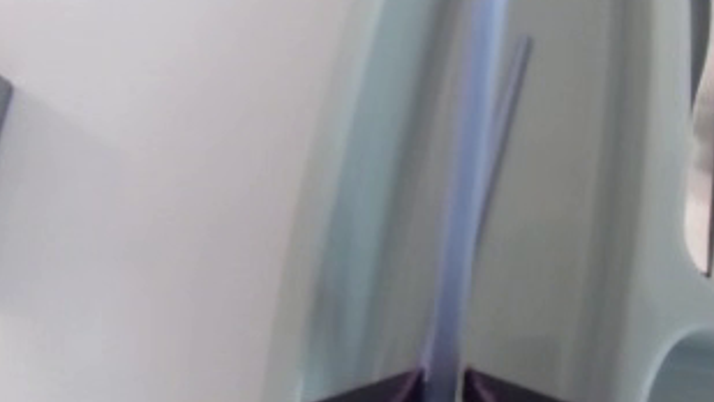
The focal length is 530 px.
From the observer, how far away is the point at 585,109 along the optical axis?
164 mm

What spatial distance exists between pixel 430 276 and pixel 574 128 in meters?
0.069

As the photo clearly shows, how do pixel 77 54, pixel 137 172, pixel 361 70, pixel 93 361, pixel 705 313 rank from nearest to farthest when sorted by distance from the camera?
pixel 705 313, pixel 361 70, pixel 93 361, pixel 137 172, pixel 77 54

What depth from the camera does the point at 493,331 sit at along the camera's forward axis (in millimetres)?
152

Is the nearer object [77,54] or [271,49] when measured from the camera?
[271,49]

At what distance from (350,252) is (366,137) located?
3.2cm

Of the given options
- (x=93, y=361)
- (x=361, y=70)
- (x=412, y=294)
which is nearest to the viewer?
(x=361, y=70)

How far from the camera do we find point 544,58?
0.175m

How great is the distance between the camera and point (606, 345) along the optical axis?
0.110m

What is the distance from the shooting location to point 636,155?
0.379ft

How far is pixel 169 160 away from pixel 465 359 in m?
0.145

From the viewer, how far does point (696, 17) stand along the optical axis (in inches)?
6.17

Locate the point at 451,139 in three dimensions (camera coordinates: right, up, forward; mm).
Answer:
(31, 21, 174)

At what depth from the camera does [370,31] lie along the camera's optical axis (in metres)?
0.140

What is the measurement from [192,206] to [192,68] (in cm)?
6.8

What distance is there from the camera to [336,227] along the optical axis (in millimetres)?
132

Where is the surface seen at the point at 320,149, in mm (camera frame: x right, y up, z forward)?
(-10, 14, 137)

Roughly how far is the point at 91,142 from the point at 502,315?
20.7 centimetres

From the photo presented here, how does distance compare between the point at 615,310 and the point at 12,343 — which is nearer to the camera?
the point at 615,310

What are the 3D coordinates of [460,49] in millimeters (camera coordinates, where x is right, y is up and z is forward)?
(36, 56, 183)

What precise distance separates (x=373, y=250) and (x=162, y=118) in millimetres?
125

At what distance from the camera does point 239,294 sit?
0.184 m

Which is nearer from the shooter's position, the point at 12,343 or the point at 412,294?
the point at 412,294
